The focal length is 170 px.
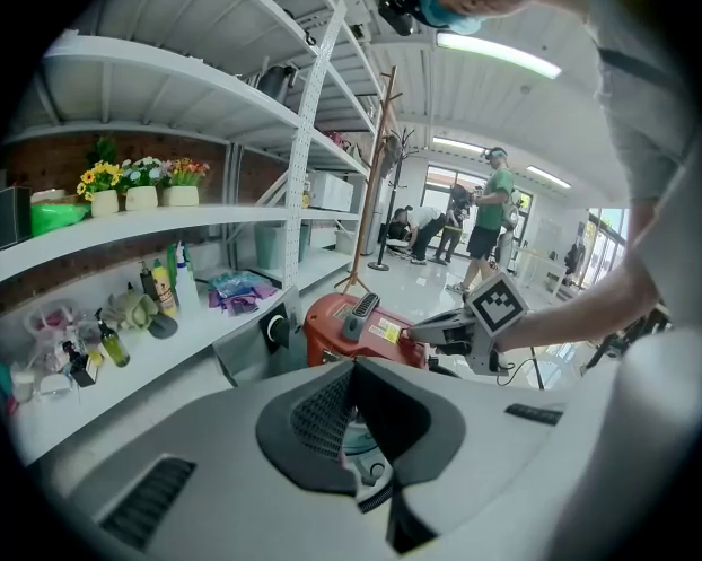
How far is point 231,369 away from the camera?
0.928 ft

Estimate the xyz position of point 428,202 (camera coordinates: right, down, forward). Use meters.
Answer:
(2.323, -2.364, 4.612)

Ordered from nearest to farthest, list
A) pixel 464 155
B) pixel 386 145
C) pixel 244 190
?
pixel 386 145, pixel 244 190, pixel 464 155

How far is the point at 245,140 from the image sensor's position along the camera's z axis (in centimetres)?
77.0

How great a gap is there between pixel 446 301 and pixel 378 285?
69.9cm

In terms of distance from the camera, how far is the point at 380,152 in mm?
913

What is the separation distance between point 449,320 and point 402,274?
1.889 meters

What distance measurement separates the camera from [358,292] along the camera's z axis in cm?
143.5

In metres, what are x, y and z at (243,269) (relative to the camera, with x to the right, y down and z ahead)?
(-0.792, -0.083, 1.140)

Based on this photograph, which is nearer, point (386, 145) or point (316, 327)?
point (316, 327)

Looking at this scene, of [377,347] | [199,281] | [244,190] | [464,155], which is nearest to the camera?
[377,347]

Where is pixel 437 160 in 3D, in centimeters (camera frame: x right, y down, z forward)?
(252.7, -355.5, 409.2)

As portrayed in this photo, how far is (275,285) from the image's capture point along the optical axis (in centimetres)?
107.3

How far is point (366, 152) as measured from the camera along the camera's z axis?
2797 mm

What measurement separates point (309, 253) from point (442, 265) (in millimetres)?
2556

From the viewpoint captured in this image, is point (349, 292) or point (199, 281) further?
point (349, 292)

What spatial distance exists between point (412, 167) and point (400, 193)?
0.865 meters

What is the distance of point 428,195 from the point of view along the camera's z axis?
14.905 feet

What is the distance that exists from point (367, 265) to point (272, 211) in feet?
5.332

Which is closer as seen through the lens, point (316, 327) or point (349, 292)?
point (316, 327)

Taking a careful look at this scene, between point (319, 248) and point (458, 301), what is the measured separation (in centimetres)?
159.6

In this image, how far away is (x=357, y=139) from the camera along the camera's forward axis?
2.295m

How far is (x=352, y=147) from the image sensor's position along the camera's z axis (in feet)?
3.901
